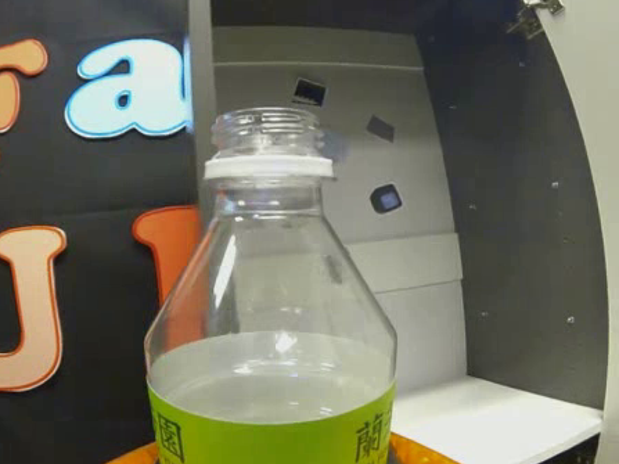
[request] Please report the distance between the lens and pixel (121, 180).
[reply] 64.8 centimeters
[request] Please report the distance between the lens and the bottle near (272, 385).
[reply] 8.8 centimeters
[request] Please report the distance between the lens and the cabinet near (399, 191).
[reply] 60.5 centimeters
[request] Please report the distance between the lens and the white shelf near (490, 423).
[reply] 40.9 centimeters
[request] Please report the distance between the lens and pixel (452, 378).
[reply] 59.1 centimeters
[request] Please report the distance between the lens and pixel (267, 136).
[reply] 10.7 centimeters
